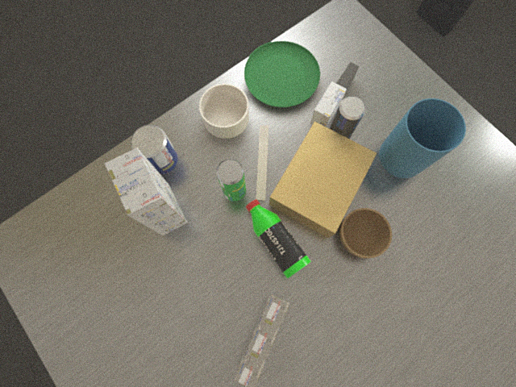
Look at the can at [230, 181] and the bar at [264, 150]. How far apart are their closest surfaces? approx. 2 centimeters
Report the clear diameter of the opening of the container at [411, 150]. approx. 11 centimeters
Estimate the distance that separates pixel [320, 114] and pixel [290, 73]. approx. 17 centimeters
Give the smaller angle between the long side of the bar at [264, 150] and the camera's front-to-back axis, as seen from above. approx. 4°
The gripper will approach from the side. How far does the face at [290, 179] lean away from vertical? approx. 90°
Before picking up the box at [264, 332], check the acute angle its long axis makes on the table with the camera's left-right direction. approx. 65°
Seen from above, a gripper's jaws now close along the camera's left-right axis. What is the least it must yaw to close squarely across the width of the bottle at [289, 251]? approx. 34°
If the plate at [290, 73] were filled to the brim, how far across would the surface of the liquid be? approx. 19 centimeters
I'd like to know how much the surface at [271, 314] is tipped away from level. approx. 0°
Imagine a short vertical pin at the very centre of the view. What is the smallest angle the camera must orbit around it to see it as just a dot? approx. 16°
